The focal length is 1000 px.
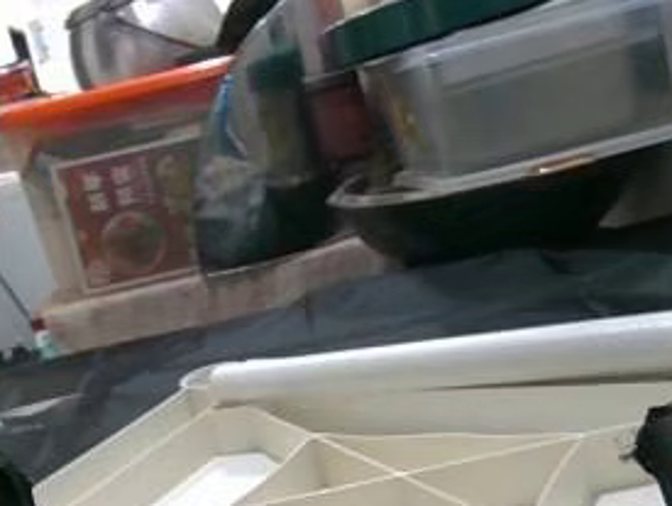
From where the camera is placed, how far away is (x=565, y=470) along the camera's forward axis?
0.51 m

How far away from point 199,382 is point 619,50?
56.9cm

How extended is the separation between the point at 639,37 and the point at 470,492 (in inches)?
26.23

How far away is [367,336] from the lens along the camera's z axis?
2.961 feet

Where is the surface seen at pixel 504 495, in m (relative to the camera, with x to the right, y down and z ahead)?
(0.087, 0.125, 0.507)

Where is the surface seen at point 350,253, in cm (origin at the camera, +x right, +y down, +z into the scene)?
(1.8, 0.3, 133.7)

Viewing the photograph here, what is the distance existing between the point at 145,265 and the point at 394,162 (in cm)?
39.7

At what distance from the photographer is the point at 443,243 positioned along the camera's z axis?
1084 mm

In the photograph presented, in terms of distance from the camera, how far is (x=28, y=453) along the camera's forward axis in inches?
30.75

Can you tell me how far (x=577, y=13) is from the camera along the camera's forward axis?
40.33 inches

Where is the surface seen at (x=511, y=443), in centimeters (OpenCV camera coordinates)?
(10.1, 11.1, 57.4)

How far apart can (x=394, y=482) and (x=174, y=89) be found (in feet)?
3.16

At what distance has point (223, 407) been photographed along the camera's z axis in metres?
0.70

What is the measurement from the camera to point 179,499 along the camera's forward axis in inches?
24.55

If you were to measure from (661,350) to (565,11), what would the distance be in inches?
21.52

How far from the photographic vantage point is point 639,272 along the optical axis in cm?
89.6

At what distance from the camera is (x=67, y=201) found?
4.538 ft

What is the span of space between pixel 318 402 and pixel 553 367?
0.516ft
